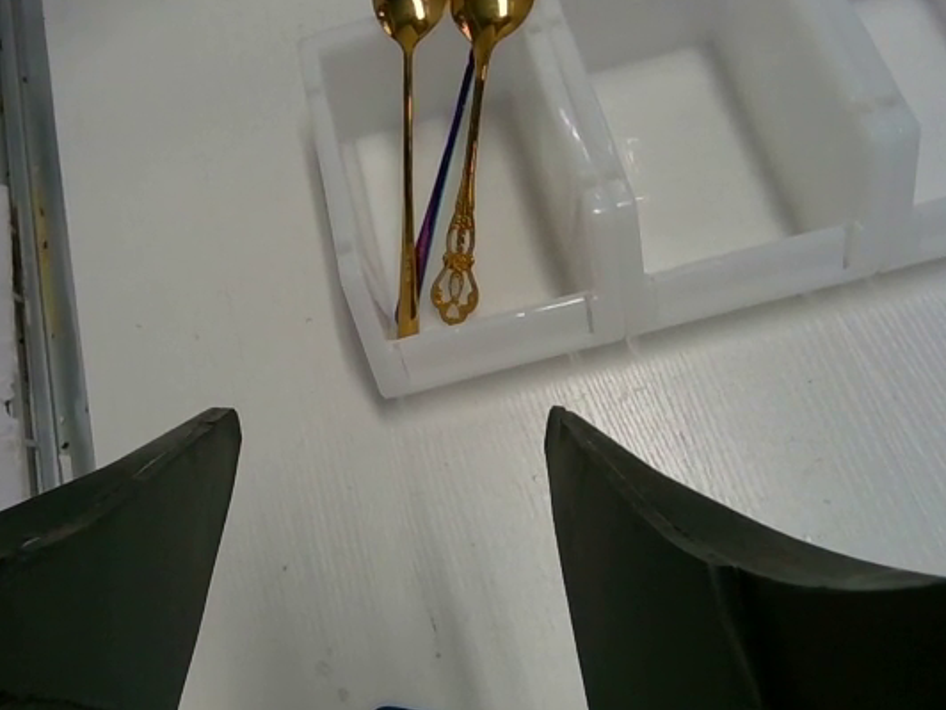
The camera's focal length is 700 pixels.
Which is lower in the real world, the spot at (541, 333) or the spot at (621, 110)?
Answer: The spot at (621, 110)
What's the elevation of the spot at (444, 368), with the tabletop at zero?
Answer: ~32 millimetres
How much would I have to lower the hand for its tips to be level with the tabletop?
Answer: ~204 millimetres
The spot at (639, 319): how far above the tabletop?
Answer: ~32 millimetres
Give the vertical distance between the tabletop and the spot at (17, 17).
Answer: ~0 millimetres
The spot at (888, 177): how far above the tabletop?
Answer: ~67 millimetres
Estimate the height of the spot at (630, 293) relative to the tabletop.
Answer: ~45 millimetres
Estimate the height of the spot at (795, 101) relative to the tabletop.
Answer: ~48 millimetres
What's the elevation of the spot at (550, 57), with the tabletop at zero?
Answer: ~78 millimetres
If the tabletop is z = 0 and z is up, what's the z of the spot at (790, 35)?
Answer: ~67 millimetres
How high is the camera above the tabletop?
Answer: ~348 millimetres
